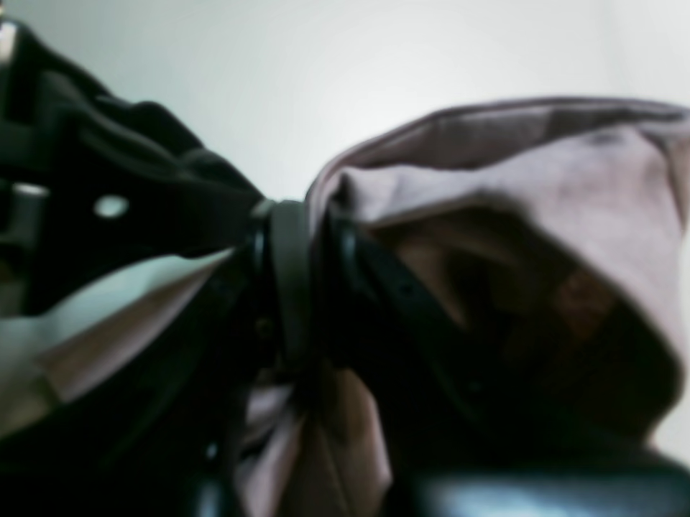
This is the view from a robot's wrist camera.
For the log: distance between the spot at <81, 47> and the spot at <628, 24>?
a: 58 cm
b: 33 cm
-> b
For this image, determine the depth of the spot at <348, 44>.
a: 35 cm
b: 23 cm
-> b
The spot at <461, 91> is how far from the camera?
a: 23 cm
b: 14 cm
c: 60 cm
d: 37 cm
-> a
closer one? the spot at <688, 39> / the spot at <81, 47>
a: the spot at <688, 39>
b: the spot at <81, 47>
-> b
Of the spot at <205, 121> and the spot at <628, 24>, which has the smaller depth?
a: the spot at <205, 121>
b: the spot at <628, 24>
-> a
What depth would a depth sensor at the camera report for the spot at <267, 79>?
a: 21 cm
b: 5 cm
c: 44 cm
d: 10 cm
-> a
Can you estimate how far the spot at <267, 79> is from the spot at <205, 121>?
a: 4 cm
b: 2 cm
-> a
